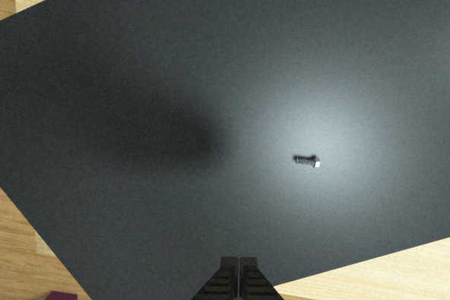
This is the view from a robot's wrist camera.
- How far to the left or right of where the gripper is pointing is the bolt in mm? Digits only. Count right as positive.
= +66
- How far to the left or right of where the gripper is pointing is the spot at x=308, y=100 in mm? Digits only. Positive means right.
= +61
- What depth would a depth sensor at the camera report for the bolt in mm? Digits only.
= 233
- How far ahead of your fingertips is the spot at x=308, y=100, counting only the way the gripper faces in mm? Digits only.
= 114
